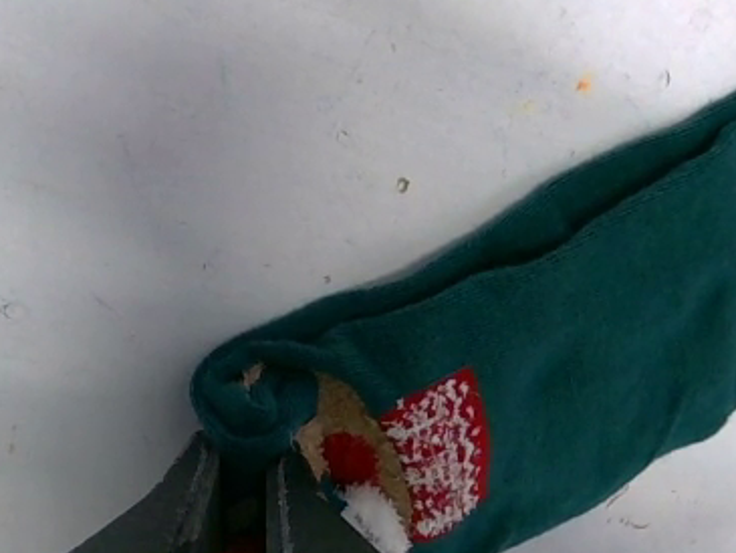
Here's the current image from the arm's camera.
<question>How far off is the point at (77, 239) from whoever took this picture?
A: 12.1 inches
B: 7.8 inches
C: 5.1 inches</question>
<answer>C</answer>
<question>Guess how far the point at (305, 239) is from the lens.
A: 3.9 inches
B: 1.8 inches
C: 2.6 inches
D: 5.9 inches</question>
<answer>D</answer>
<question>If I drew a straight line from the point at (305, 239) to the point at (77, 239), how long would it be?
A: 3.2 inches
B: 11.5 inches
C: 1.7 inches
D: 6.0 inches</question>
<answer>C</answer>
<question>Is the point at (214, 356) further back in the scene than the point at (121, 43)?
A: No
B: Yes</question>
<answer>B</answer>
<question>Tell me if the point at (45, 487) is nearer to the camera than 13 inches.
A: No
B: Yes</question>
<answer>B</answer>
